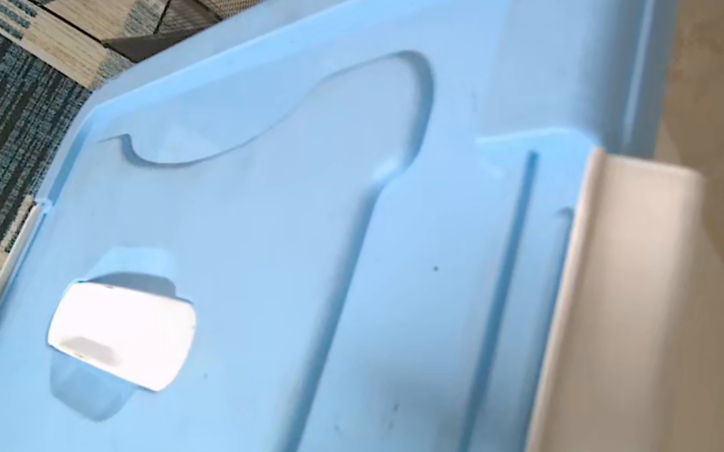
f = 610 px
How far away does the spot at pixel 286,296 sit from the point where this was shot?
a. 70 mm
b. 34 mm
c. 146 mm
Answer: c
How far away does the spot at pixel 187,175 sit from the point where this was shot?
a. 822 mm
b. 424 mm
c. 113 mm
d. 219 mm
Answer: d
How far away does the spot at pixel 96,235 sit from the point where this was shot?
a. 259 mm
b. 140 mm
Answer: a
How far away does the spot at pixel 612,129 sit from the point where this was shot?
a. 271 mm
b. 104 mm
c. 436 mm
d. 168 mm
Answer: b
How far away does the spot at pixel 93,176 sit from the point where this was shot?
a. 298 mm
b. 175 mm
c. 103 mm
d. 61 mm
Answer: a
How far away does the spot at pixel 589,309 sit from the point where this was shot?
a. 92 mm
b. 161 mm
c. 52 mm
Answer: a
